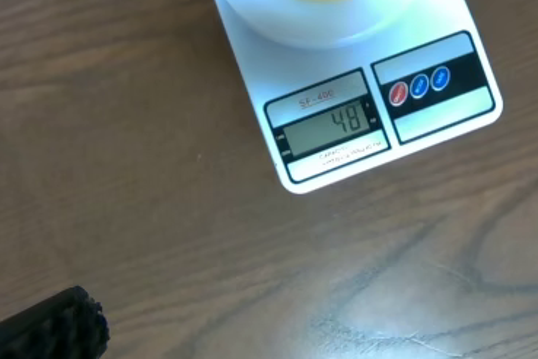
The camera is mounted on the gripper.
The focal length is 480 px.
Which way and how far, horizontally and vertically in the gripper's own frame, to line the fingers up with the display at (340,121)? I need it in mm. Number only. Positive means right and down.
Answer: +5, +41
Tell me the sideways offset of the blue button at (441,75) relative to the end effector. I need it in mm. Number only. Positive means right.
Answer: +70
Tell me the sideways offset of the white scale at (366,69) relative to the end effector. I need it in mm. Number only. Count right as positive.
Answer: +22
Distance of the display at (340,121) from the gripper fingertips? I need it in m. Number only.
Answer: 0.215
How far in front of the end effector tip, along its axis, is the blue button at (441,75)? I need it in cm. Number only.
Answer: 22.6
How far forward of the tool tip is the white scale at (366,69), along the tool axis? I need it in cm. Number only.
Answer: 22.6
